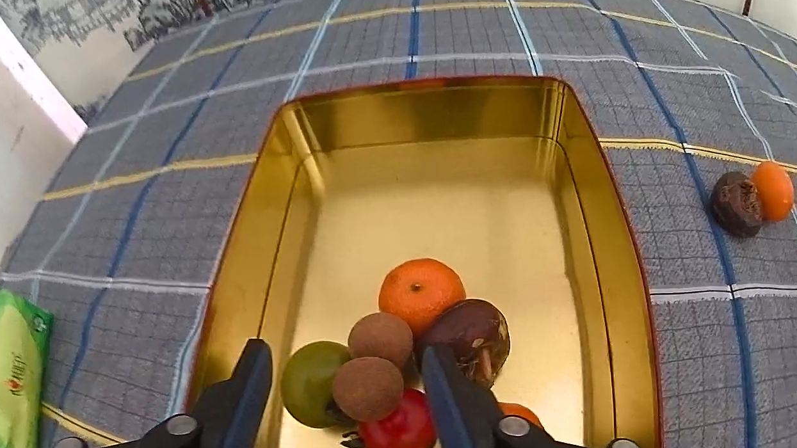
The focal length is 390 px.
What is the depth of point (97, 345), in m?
0.228
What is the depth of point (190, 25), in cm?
53.5
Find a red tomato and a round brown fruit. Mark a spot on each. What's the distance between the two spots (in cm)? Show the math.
Red tomato: at (406, 433), depth ≈ 13.5 cm
Round brown fruit: at (367, 384), depth ≈ 13.0 cm
Offset across the image ≈ 2.7 cm
Depth offset = 13.5 − 13.0 = 0.5 cm
Total distance = √(offset across the image² + depth offset²) = √(2.7² + 0.5²) = 2.7 cm
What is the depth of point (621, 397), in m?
0.129
